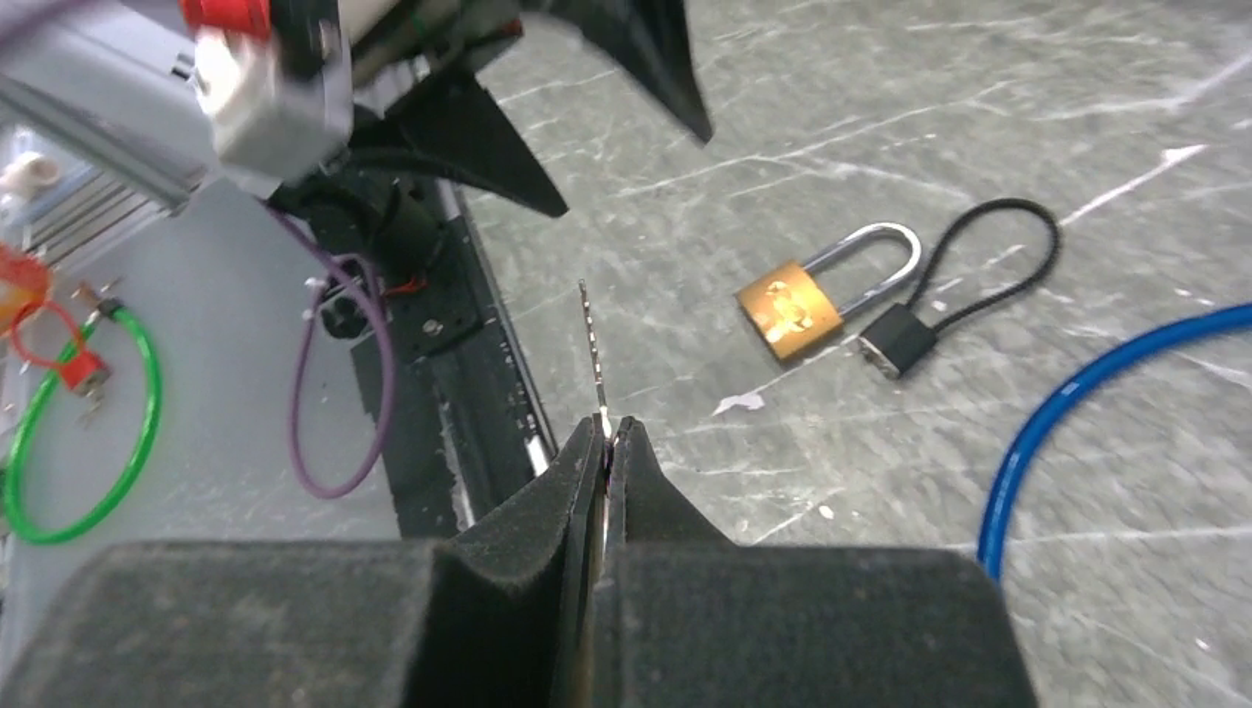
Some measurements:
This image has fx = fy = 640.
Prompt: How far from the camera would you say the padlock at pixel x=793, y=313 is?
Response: 400 millimeters

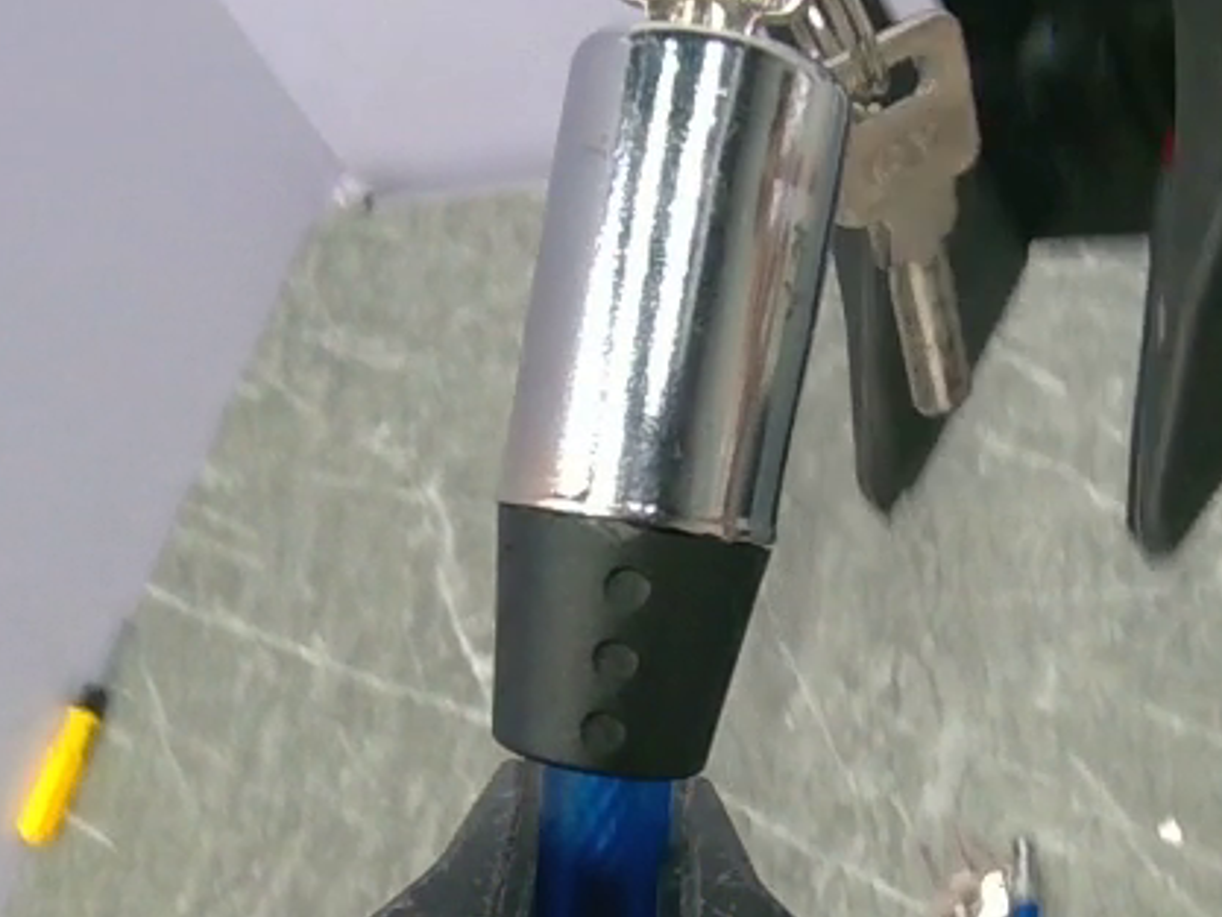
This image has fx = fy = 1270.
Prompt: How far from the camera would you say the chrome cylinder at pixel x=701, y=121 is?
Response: 99 millimeters

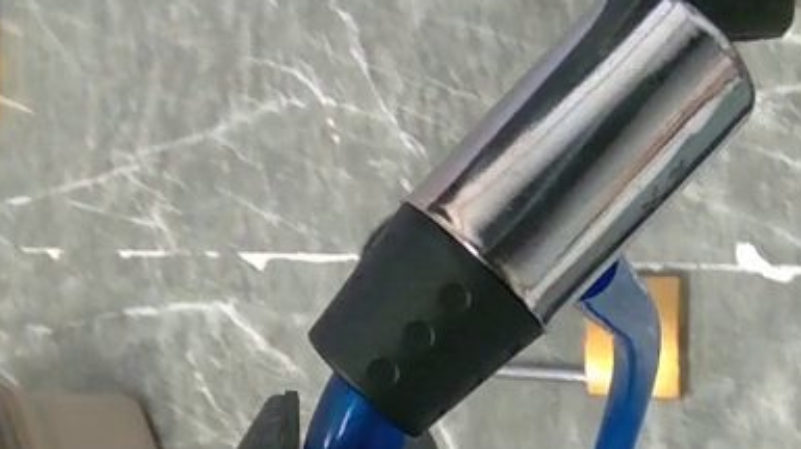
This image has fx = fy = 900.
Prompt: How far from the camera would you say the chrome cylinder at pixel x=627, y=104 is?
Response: 104 millimeters

